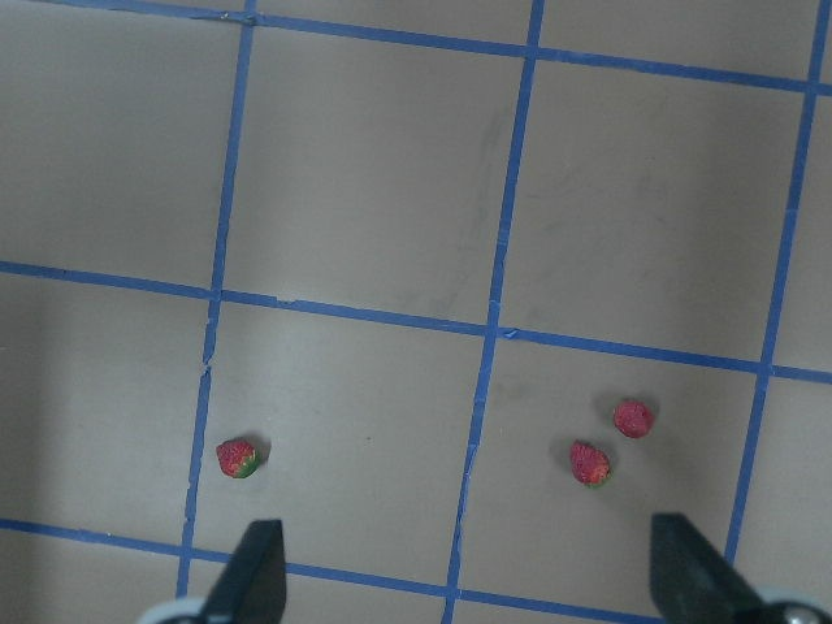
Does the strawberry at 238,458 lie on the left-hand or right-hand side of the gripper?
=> Looks like left.
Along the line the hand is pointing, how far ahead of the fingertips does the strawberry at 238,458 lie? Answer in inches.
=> Roughly 13 in ahead of the tips.
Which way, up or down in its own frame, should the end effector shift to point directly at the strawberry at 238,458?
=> Move the gripper down.
